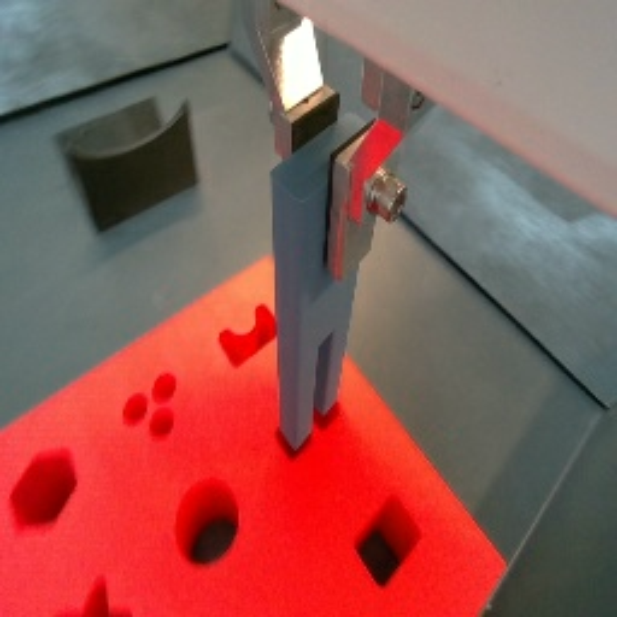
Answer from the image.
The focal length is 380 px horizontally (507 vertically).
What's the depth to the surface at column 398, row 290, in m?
0.373 m
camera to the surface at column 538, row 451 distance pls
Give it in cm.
29.4 cm
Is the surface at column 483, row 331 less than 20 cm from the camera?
no
